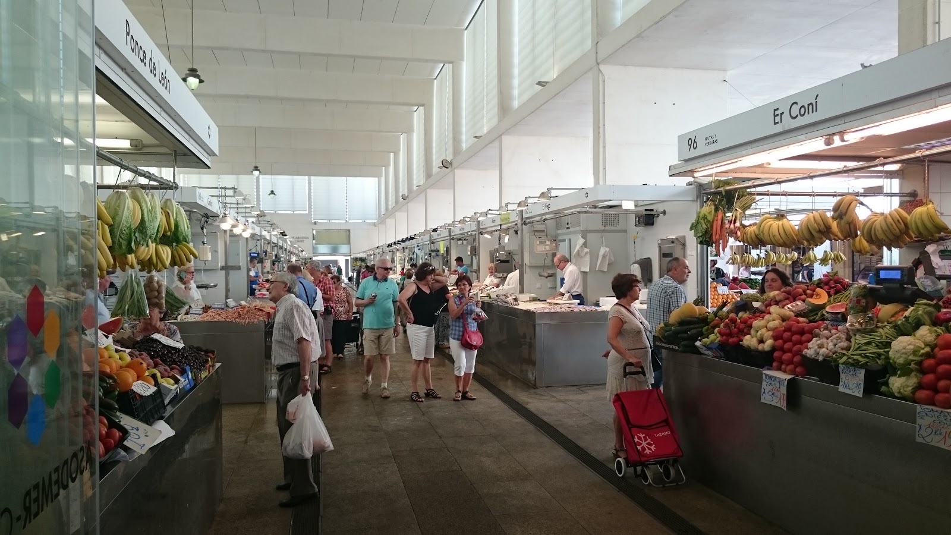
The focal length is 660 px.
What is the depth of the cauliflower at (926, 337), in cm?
347.5
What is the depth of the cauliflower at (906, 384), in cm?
337.1
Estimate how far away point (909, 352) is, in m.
3.451
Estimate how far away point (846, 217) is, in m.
5.402
